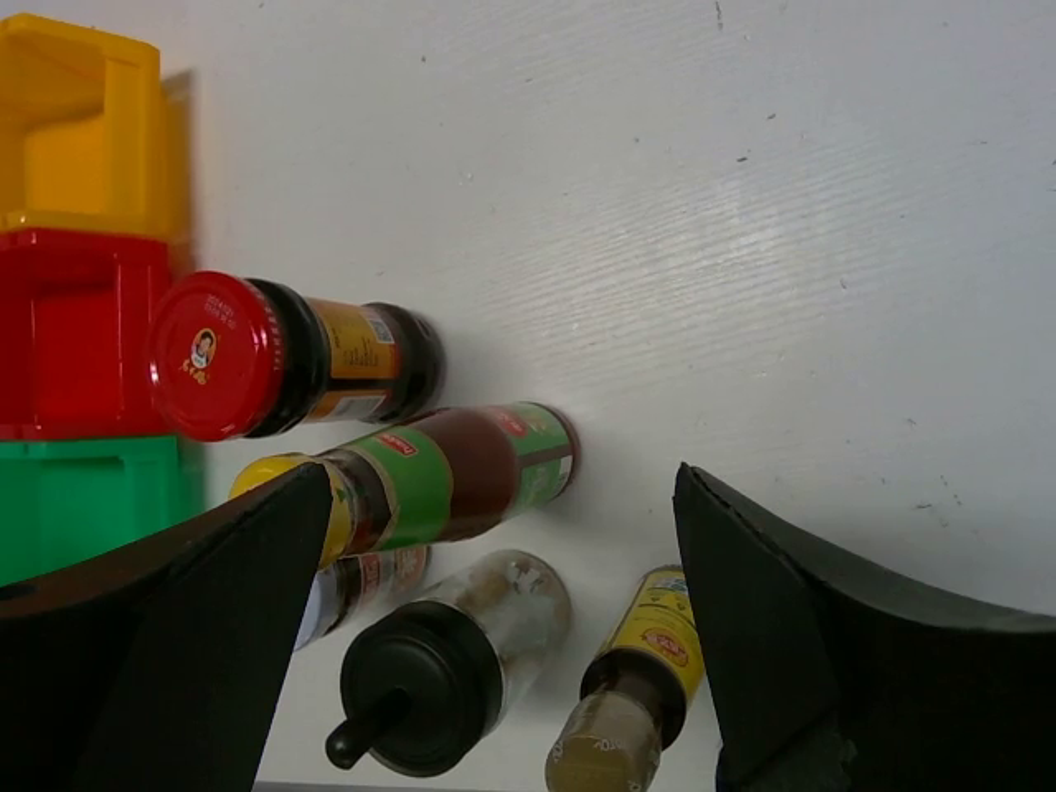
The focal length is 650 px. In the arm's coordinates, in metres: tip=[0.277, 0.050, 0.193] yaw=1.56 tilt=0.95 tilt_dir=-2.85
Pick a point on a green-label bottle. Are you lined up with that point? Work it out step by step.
Green-label bottle: at (447, 471)
Where the gripper would land if it went straight down: (658, 440)
Gap right in the picture: about -0.045 m
Gap up in the picture: about -0.005 m
Picture right, in the arm's axes = (cos(yaw), sin(yaw)) = (cos(1.56), sin(1.56)) = (0.011, 1.000)
Picture up, in the arm's axes = (-sin(yaw), cos(yaw)) = (-1.000, 0.011)
Move = gap right * picture right + gap up * picture up = -0.045 * (0.011, 1.000) + (-0.005) * (-1.000, 0.011) = (0.005, -0.045) m
New position = tip + move = (0.277, 0.050) + (0.005, -0.045) = (0.282, 0.005) m
Length of the move = sqrt(0.005^2 + (-0.045)^2) = 0.045 m
Lined up (within 0.02 m)? 0.045 >= 0.02, so no
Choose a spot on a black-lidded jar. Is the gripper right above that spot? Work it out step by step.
Black-lidded jar: at (438, 662)
Where the gripper would land if it went straight down: (658, 440)
Gap right in the picture: about -0.059 m
Gap up in the picture: about -0.080 m
Picture right, in the arm's axes = (cos(yaw), sin(yaw)) = (cos(1.56), sin(1.56)) = (0.011, 1.000)
Picture up, in the arm's axes = (-sin(yaw), cos(yaw)) = (-1.000, 0.011)
Move = gap right * picture right + gap up * picture up = -0.059 * (0.011, 1.000) + (-0.080) * (-1.000, 0.011) = (0.079, -0.060) m
New position = tip + move = (0.277, 0.050) + (0.079, -0.060) = (0.356, -0.010) m
Length of the move = sqrt(0.079^2 + (-0.060)^2) = 0.099 m
Lined up (within 0.02 m)? 0.099 >= 0.02, so no
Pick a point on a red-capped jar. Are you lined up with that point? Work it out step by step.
Red-capped jar: at (249, 353)
Where the gripper would land if it went straight down: (658, 440)
Gap right in the picture: about -0.123 m
Gap up in the picture: about 0.035 m
Picture right, in the arm's axes = (cos(yaw), sin(yaw)) = (cos(1.56), sin(1.56)) = (0.011, 1.000)
Picture up, in the arm's axes = (-sin(yaw), cos(yaw)) = (-1.000, 0.011)
Move = gap right * picture right + gap up * picture up = -0.123 * (0.011, 1.000) + 0.035 * (-1.000, 0.011) = (-0.036, -0.123) m
New position = tip + move = (0.277, 0.050) + (-0.036, -0.123) = (0.241, -0.073) m
Length of the move = sqrt((-0.036)^2 + (-0.123)^2) = 0.128 m
Lined up (within 0.02 m)? 0.128 >= 0.02, so no
